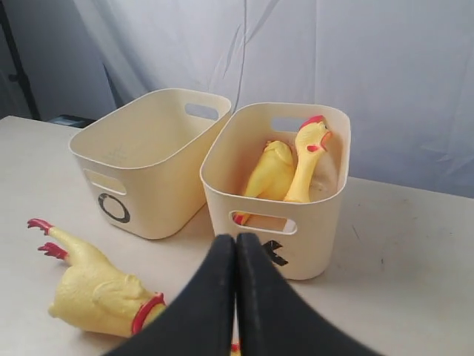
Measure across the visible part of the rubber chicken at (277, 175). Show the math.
True span ~ 5.8 cm
Edges: (256, 166), (291, 181)
Apparent span = sqrt((291 - 256)**2 + (181 - 166)**2) = 38 px
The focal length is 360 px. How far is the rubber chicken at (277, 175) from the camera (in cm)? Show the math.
Depth = focal length * true span / apparent span = 360 * 5.8 / 38 = 54.9 cm
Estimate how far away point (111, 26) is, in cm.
94.4
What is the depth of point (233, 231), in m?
0.446
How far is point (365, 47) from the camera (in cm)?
65.9
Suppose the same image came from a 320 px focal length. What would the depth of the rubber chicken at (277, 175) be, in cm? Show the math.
Depth = focal length * true span / apparent span = 320 * 5.8 / 38 = 48.8 cm
